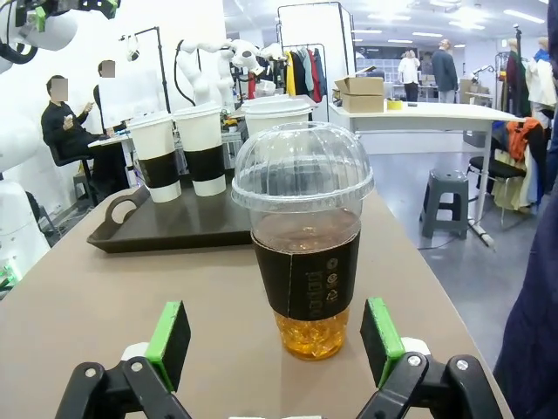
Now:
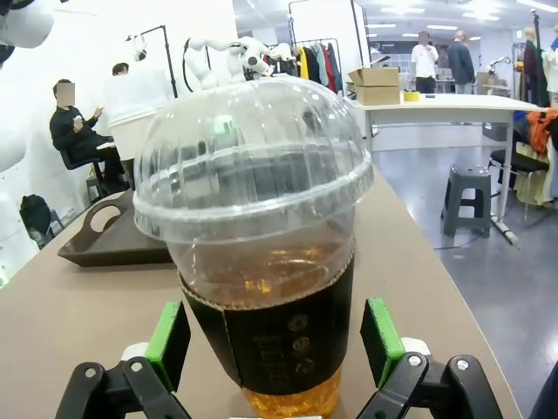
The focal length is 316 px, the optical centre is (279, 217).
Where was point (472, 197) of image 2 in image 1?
[451, 201]
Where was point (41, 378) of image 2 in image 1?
[91, 344]
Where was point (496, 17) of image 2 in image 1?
[482, 27]
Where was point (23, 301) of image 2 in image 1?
[55, 284]
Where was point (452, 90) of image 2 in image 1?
[435, 96]
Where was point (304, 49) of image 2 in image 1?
[291, 53]
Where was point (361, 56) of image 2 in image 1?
[346, 61]
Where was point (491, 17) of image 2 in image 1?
[477, 27]
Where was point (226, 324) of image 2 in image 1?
[291, 264]
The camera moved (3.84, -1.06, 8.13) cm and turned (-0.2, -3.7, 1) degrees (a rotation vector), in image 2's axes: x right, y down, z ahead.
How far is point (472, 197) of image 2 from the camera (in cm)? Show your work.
Same point in image 1: (451, 201)
Lens distortion: too large to triangulate
Depth ≈ 194.8 cm
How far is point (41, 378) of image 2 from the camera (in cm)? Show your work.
Same point in image 1: (91, 344)
Lens distortion: too large to triangulate
Depth ≈ 19.6 cm
